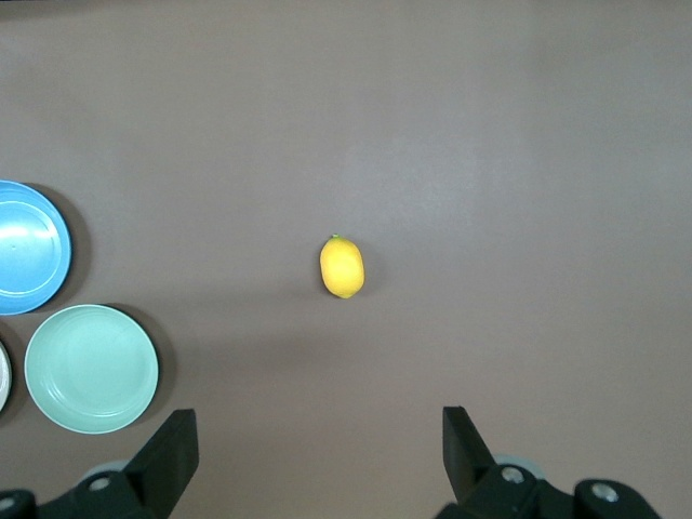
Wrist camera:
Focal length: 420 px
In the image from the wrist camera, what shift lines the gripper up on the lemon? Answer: right 0.3 cm / up 1.7 cm
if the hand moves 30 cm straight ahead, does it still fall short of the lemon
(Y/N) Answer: Y
